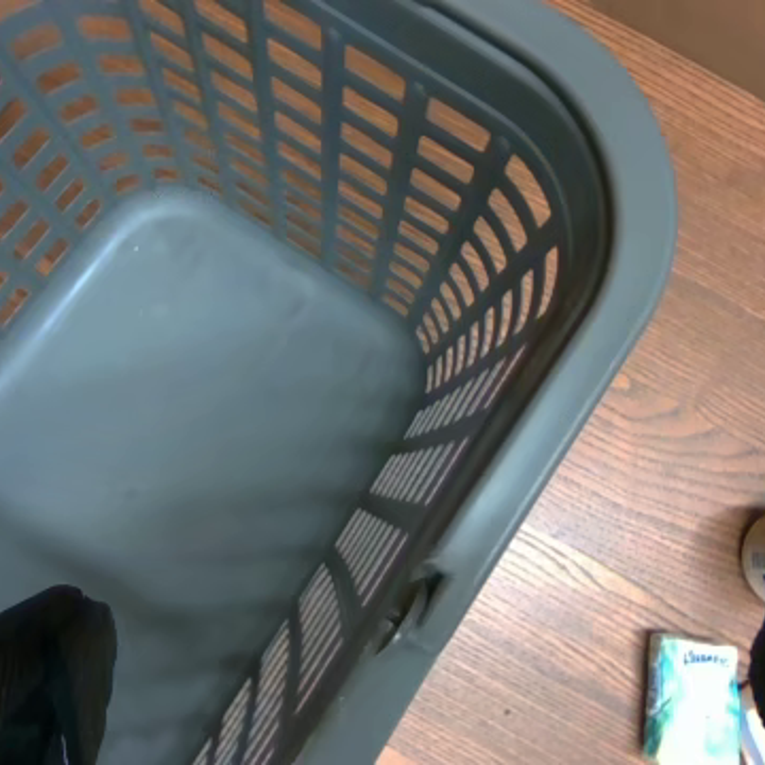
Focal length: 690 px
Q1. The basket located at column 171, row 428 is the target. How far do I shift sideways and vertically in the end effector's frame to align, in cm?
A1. Left: 15.4cm, down: 13.6cm.

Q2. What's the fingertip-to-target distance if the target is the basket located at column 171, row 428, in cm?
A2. About 35.7cm.

